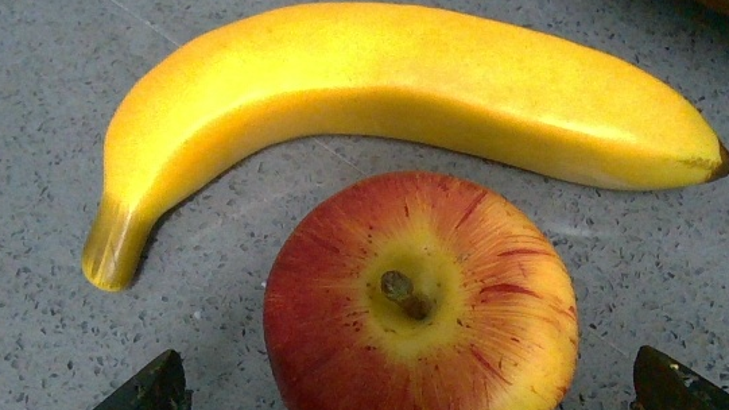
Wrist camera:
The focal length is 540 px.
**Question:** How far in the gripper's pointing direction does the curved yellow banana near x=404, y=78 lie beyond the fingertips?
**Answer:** 0.077 meters

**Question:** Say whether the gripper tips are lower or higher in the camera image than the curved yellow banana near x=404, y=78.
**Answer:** Lower

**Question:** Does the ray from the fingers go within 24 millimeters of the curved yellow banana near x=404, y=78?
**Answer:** No

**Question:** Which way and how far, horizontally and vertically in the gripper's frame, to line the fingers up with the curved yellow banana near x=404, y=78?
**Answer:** Right by 0.007 meters, up by 0.033 meters

